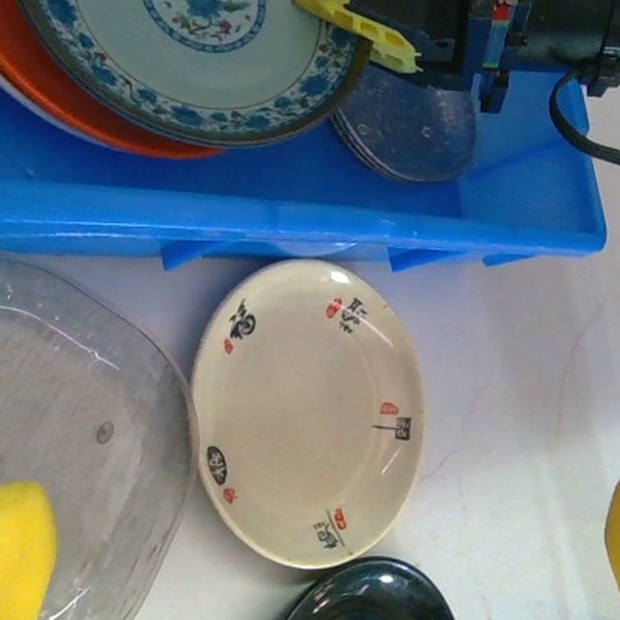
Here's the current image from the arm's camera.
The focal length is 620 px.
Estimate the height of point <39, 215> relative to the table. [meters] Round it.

0.09

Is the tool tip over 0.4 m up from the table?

no

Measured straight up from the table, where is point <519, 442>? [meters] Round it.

0.00

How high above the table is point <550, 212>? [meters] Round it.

0.07

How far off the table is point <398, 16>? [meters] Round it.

0.12

